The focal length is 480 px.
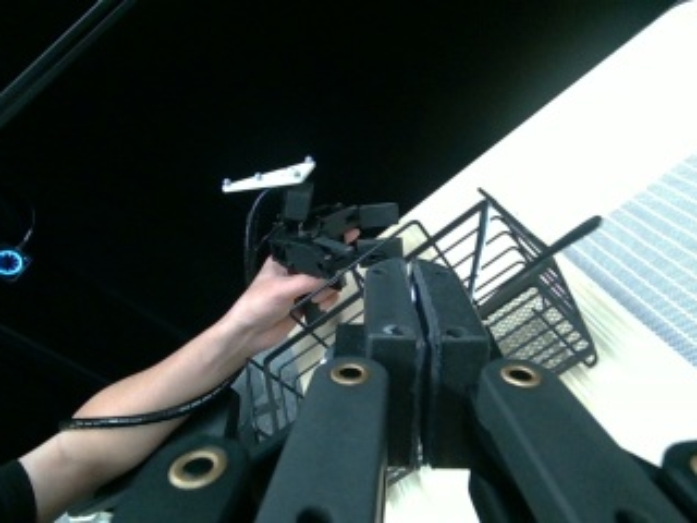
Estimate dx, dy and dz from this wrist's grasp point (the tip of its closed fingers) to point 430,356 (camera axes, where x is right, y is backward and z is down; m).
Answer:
(0.002, 0.034, 0.009)

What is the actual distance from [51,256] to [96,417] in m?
0.845

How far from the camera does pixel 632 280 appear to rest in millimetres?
361

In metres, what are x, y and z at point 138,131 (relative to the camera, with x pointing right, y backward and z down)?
(-0.453, -1.030, -0.281)

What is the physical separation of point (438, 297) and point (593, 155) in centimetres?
44.9

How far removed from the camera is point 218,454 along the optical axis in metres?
0.058

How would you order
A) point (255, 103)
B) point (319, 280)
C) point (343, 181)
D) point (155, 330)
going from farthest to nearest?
point (155, 330) → point (343, 181) → point (255, 103) → point (319, 280)

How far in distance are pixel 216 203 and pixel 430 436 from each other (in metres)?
1.156

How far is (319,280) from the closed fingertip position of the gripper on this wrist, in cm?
32.3

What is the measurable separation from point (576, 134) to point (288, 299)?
0.346 metres

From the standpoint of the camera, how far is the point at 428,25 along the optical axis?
1041mm

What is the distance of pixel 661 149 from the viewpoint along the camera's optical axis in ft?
1.375

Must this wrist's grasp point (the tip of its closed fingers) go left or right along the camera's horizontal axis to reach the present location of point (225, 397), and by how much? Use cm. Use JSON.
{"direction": "left", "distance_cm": 14.2}

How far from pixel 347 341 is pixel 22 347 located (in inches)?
50.01

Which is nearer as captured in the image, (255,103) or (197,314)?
(255,103)

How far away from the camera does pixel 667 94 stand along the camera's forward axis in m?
0.455

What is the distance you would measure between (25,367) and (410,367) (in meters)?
1.321

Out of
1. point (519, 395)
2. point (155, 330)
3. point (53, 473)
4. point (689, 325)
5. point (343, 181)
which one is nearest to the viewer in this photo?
point (519, 395)

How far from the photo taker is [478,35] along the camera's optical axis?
1078mm

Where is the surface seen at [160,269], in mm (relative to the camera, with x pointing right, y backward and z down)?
(-494, -1253, 20)

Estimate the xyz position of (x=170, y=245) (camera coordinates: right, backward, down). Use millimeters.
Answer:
(-452, -1218, -42)

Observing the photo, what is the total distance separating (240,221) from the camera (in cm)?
120.9

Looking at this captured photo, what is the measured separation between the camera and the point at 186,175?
111.4 centimetres

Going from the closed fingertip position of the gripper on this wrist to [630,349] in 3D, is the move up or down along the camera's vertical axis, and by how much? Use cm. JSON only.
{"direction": "down", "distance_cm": 5.6}

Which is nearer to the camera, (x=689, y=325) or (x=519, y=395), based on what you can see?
(x=519, y=395)

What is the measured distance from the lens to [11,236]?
110.5cm
